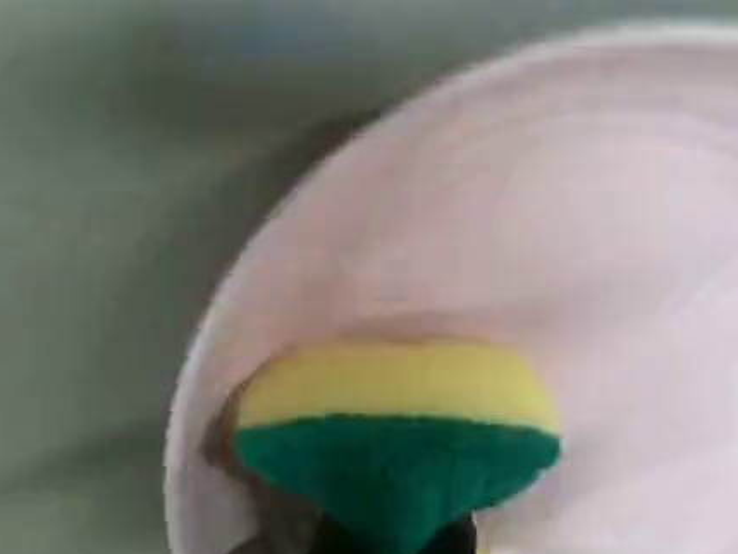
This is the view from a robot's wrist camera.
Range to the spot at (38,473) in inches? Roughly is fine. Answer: Depth: 6 inches.
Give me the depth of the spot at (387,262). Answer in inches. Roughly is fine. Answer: Estimated at 6 inches.
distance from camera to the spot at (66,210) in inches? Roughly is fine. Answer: 6 inches or so.
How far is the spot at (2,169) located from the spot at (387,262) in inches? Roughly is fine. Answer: The distance is about 3 inches.
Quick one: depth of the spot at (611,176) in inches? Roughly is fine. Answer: Approximately 6 inches.
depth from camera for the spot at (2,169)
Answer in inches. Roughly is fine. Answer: 5 inches from the camera.
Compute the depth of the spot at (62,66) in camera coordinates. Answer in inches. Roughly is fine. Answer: Around 5 inches.
